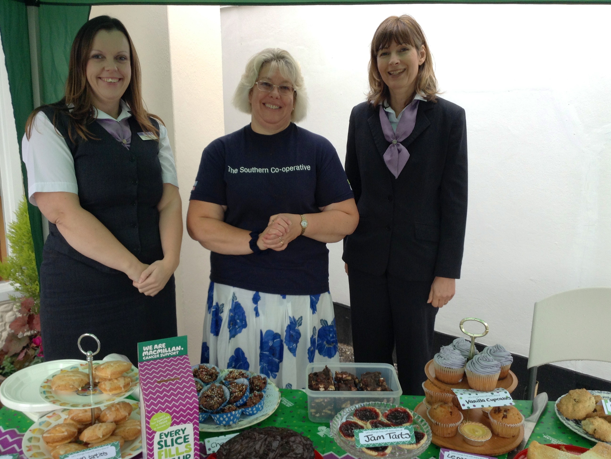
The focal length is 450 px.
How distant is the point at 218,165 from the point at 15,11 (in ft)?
3.15

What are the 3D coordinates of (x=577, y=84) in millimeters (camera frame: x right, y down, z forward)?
(1637, -871, 2715)

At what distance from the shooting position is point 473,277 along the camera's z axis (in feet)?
10.9

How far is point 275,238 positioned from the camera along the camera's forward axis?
1.67 meters

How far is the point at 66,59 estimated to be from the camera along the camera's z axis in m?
1.81

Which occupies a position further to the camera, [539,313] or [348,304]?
[348,304]

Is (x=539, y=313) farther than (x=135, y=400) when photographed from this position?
Yes

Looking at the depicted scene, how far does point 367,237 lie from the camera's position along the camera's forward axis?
2.01 m

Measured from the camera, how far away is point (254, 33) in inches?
178

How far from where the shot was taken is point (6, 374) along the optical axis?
9.21 feet

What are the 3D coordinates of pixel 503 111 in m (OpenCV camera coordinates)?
(1.33, -0.79, 3.05)

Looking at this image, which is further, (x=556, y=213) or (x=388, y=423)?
(x=556, y=213)

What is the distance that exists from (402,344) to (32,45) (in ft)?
6.50

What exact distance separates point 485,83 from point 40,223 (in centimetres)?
282

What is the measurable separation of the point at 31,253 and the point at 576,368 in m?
3.48

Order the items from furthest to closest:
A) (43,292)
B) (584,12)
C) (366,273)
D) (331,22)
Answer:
(331,22) → (584,12) → (366,273) → (43,292)

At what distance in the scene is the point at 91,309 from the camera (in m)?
1.62

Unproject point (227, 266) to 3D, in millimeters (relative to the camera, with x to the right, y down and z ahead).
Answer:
(-314, 149, 1829)

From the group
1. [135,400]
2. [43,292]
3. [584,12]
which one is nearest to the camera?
[135,400]

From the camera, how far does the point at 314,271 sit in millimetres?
1839

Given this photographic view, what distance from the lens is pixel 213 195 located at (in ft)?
5.94

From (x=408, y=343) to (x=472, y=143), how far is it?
1.81m

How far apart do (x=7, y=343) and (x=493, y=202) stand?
132 inches
